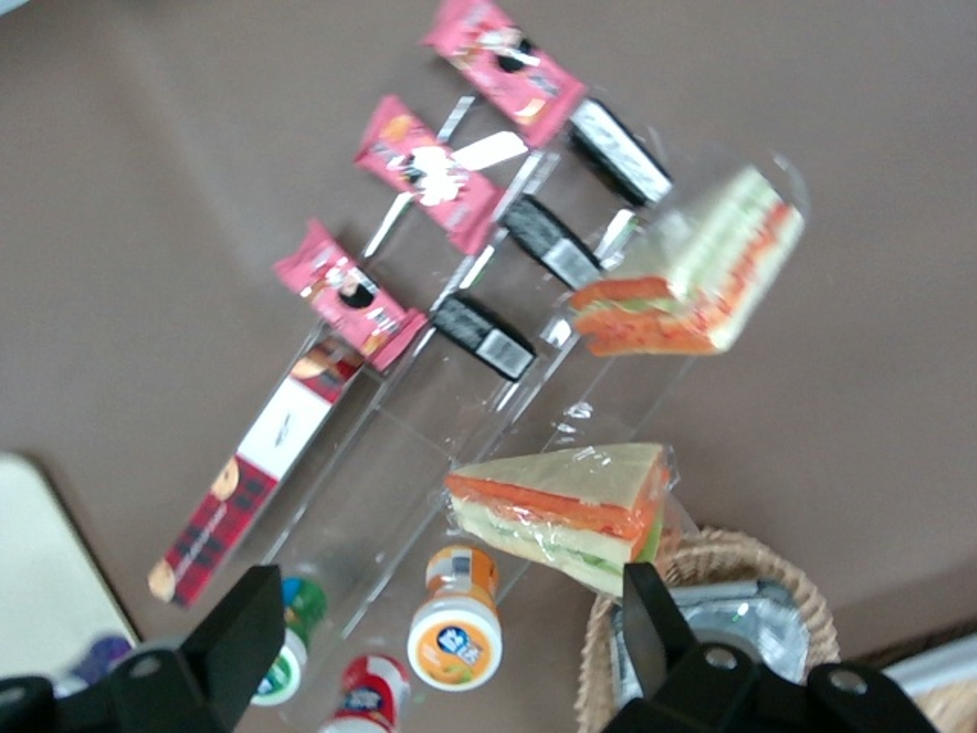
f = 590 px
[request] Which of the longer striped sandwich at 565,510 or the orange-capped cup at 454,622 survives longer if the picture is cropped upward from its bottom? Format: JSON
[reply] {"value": "the longer striped sandwich"}
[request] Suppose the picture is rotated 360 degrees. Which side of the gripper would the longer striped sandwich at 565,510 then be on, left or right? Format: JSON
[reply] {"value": "right"}
